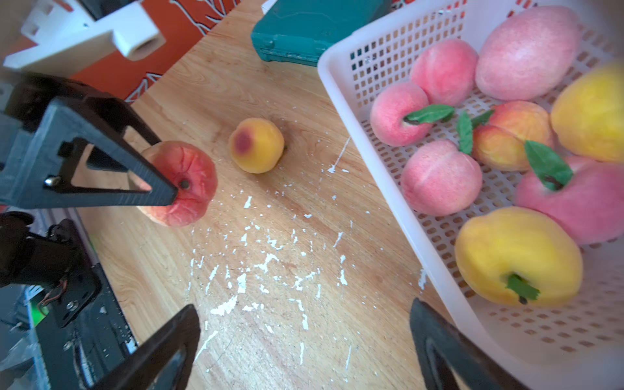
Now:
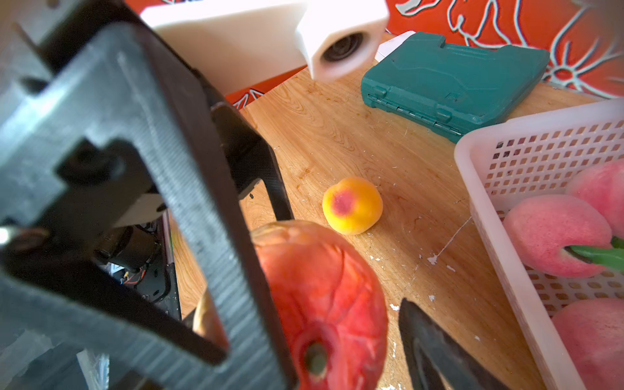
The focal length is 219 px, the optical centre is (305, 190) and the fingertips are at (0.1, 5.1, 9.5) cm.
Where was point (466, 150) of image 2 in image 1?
[325, 66]
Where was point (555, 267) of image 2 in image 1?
[401, 136]
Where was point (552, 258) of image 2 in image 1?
[398, 130]
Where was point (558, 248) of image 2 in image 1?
[399, 120]
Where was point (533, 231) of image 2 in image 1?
[382, 113]
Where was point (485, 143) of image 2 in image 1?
[339, 56]
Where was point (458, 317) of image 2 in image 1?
[353, 203]
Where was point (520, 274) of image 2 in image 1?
[369, 149]
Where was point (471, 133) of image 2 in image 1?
[327, 51]
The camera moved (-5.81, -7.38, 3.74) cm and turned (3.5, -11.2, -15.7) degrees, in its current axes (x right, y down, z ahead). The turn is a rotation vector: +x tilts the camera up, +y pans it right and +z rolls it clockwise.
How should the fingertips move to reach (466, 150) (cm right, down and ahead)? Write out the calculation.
Match in image 1: (325, 66)
Lens distortion: small
With the camera's turn undone = (325, 66) rotated by (-3.5, 11.2, 15.7) degrees = (400, 93)
Disparity in x = 400 - 466 = -66 px
Pixels from centre = 400 - 305 = 95 px
Depth = (focal length · move right - pixels from centre · move ahead) / disparity = (219 · (-5.81) - 95 · 3.74) / (-66) = (-1272.39 - 355.3) / (-66) = -1627.69 / (-66) = 24.7 cm
Right of the camera ≈ 18.2 cm
Down from the camera ≈ -4.1 cm
Offset = (right, down, depth) - fingertips = (18.2, -4.1, 24.7) - (0.1, 5.1, 9.5) = (18.1, -9.2, 15.2) cm
Between the fingers? no
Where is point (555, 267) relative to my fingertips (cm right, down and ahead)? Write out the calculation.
Match in image 1: (401, 136)
Lens distortion: small
With the camera's turn undone = (401, 136) rotated by (-3.5, 11.2, 15.7) degrees = (467, 181)
Disparity in x = 467 - 555 = -88 px
Pixels from centre = 467 - 305 = 162 px
Depth = (focal length · move right - pixels from centre · move ahead) / disparity = (219 · (-5.81) - 162 · 3.74) / (-88) = (-1272.39 - 605.88) / (-88) = -1878.27 / (-88) = 21.3 cm
Right of the camera ≈ 24.4 cm
Down from the camera ≈ 7.0 cm
Offset = (right, down, depth) - fingertips = (24.4, 7.0, 21.3) - (0.1, 5.1, 9.5) = (24.3, 1.9, 11.8) cm
Between the fingers? no
